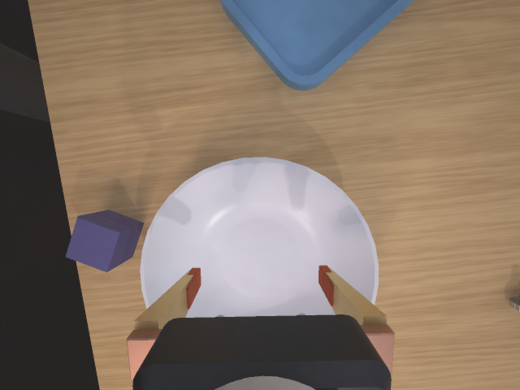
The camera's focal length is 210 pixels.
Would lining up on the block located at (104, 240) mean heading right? No
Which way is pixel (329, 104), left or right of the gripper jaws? right
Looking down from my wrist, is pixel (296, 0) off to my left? No
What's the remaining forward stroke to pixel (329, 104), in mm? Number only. 57
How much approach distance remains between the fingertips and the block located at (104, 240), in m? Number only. 0.021
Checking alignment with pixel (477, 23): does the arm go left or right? right
